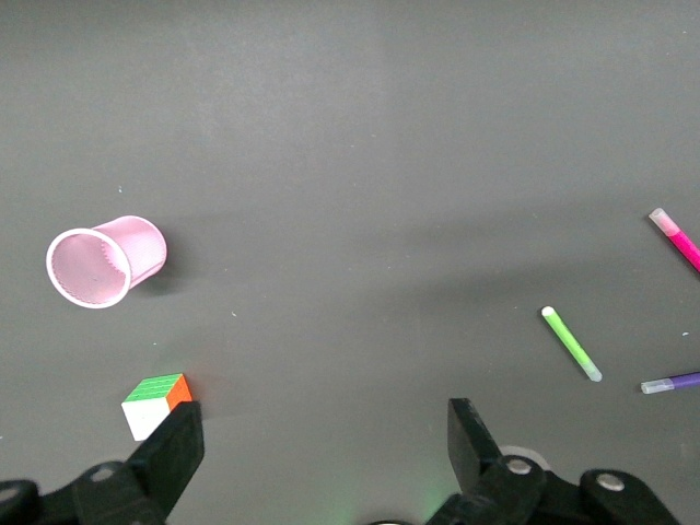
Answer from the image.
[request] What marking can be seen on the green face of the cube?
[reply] Thin pale lines
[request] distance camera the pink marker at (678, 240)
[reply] Around 515mm.
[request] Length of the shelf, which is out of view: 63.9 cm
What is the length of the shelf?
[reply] 63.9 cm
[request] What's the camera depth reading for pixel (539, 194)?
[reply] Around 510mm.
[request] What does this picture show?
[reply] A pink cup on its side, a small coloured cube and three markers are spread over a grey surface, with black gripper parts along the bottom edge.
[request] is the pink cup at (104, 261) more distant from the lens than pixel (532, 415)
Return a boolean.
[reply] False
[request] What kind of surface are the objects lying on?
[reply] A plain grey, flat surface
